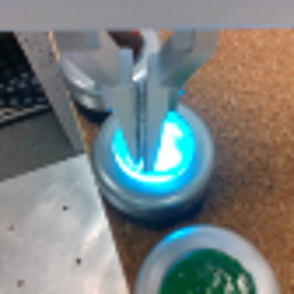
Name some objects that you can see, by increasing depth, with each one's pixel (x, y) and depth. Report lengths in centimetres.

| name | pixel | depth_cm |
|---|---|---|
| round silver push light | [204, 257] | 17.0 |
| round silver push light | [183, 166] | 19.1 |
| round silver push light | [78, 82] | 22.4 |
| silver metal plate | [54, 225] | 66.3 |

